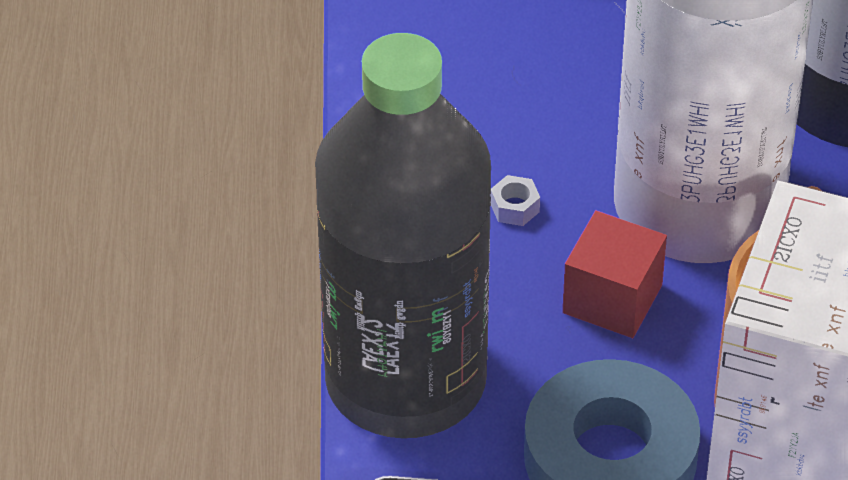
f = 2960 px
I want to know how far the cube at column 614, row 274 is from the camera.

approx. 1.24 m

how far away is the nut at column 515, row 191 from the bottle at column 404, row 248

approx. 0.18 m

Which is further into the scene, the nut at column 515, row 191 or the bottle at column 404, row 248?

the nut

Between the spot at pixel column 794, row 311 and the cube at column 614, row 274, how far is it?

approx. 0.24 m

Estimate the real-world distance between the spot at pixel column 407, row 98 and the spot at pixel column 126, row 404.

approx. 1.07 m

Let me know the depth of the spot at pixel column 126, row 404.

approx. 2.14 m

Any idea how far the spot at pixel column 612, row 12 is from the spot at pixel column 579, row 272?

approx. 0.19 m

